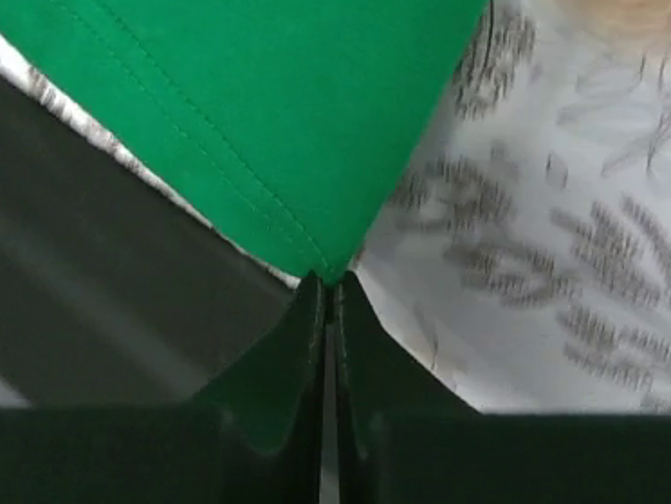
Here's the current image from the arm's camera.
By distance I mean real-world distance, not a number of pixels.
point x=464, y=29 to point x=572, y=470 straight line: 11 centimeters.
point x=38, y=22 distance from viewpoint: 17 centimeters.
point x=47, y=327 vs point x=314, y=392 depth delta: 15 centimeters.
